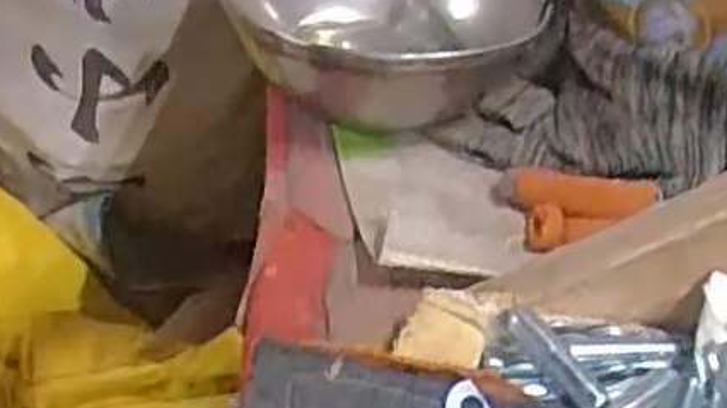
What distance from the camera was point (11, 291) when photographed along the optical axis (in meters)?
0.853

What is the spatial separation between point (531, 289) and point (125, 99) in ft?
2.000

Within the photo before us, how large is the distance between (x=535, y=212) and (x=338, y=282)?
0.321 ft

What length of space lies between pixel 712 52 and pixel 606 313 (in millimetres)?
173

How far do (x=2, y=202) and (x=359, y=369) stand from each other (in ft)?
2.062

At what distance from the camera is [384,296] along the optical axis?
0.424m

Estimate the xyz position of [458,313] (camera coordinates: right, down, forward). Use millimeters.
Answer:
(35, 40, 389)

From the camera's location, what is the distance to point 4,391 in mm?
890

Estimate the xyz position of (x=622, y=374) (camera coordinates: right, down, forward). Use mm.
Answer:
(93, 62, 381)

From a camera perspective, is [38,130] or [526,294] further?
[38,130]

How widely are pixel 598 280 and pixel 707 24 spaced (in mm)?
179

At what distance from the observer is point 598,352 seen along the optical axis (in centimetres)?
38.7

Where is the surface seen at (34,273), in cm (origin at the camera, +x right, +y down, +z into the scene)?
(-28.4, 6.0, 90.2)

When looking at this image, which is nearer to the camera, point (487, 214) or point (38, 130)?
point (487, 214)

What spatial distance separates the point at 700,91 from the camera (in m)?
0.504

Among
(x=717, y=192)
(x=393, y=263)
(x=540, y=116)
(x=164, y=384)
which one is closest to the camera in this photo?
(x=717, y=192)

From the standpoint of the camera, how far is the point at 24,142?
0.950m

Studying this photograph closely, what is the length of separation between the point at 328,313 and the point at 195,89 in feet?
2.107

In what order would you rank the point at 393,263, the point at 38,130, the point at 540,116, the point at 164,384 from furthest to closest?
1. the point at 38,130
2. the point at 164,384
3. the point at 540,116
4. the point at 393,263

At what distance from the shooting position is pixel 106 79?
0.902 m

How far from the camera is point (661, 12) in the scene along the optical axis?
0.503 meters

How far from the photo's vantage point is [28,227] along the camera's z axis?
91.2 centimetres

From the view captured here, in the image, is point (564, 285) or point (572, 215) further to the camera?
point (572, 215)
